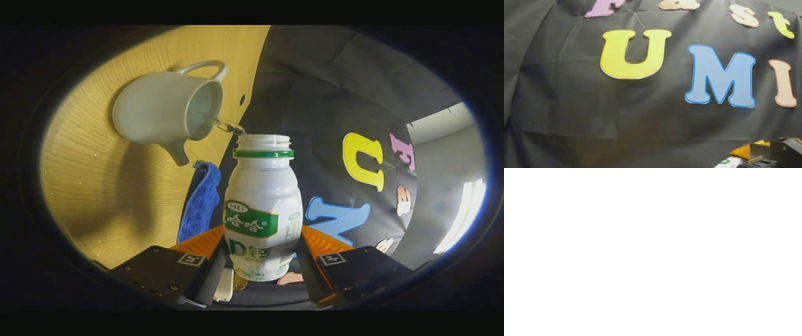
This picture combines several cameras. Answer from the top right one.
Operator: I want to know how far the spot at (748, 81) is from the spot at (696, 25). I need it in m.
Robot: Straight line: 0.437 m.
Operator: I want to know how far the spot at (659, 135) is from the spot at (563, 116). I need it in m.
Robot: Straight line: 0.453 m.
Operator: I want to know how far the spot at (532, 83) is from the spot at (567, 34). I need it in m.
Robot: Straight line: 0.349 m.
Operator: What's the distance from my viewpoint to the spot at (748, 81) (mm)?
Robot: The spot at (748, 81) sits about 811 mm away.
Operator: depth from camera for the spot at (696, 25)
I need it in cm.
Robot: Approximately 92.5 cm.
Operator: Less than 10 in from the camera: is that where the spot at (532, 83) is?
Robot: No.
